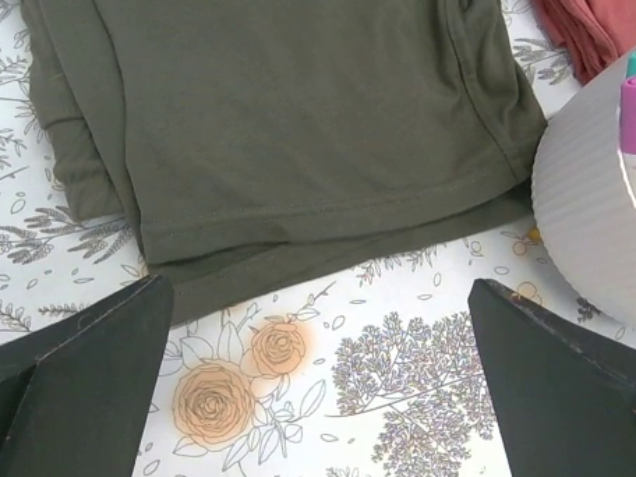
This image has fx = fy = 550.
How far does the camera sit from the spot at (161, 349)? Use a full sentence.
Answer:
From where the picture was taken, the spot at (161, 349) is about 14.5 cm away.
The spot at (370, 162) to the spot at (119, 247), how far? Use a full sentence.
Answer:
Between the spot at (370, 162) and the spot at (119, 247), the distance is 13.4 cm.
i need the depth for the spot at (530, 452)
Use a full sentence.
Answer:
The camera sees the spot at (530, 452) at a depth of 10.9 cm.
How far from the camera would you say the spot at (119, 247) is? Use a full sentence.
Answer:
The distance between the camera and the spot at (119, 247) comes out to 27.7 cm.
I want to know how far the spot at (382, 69) is from the spot at (161, 349). Use a full sentence.
Answer:
A straight line from the spot at (382, 69) to the spot at (161, 349) would be 19.9 cm long.
What is the direct line distance between the spot at (553, 243) and the spot at (332, 459)? Use a full sentence.
Answer:
Taking depth into account, the spot at (553, 243) and the spot at (332, 459) are 15.5 cm apart.
